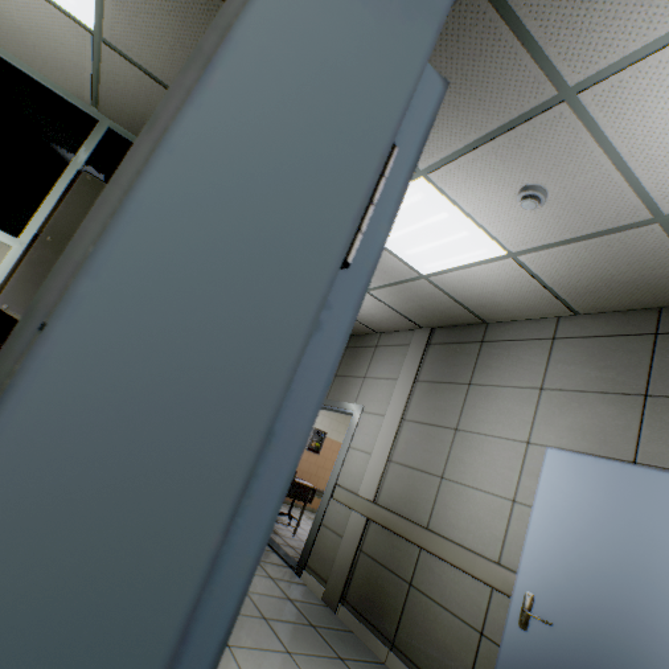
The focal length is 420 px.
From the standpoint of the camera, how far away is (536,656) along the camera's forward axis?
8.37 ft

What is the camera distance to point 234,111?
0.40 m

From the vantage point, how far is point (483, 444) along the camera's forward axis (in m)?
3.83

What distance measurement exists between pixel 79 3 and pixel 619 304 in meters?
4.17

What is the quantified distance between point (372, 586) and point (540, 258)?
3.42 m

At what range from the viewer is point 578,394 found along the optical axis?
330 centimetres

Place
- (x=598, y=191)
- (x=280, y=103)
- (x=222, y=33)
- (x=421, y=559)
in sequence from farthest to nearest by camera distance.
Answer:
(x=421, y=559), (x=598, y=191), (x=222, y=33), (x=280, y=103)

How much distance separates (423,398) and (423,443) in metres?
0.54

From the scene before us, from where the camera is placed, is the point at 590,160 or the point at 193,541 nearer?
the point at 193,541

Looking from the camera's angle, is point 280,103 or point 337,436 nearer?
point 280,103

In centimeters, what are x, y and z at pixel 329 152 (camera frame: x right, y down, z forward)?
(0, -19, 45)

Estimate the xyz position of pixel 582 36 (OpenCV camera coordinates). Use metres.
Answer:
(1.00, -1.20, 1.65)

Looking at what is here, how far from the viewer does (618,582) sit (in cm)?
240

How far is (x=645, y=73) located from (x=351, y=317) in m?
1.98

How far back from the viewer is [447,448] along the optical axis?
163 inches

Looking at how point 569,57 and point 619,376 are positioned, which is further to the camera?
point 619,376

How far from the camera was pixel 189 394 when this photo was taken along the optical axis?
0.37 metres

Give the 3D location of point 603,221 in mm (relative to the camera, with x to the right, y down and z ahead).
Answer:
(1647, -690, 2501)

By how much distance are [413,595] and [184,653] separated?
153 inches

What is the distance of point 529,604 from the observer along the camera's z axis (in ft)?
8.83

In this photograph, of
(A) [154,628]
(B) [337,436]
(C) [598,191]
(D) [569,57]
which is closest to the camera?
(A) [154,628]

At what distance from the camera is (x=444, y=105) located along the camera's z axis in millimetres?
2203

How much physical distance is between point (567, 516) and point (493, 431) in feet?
3.57
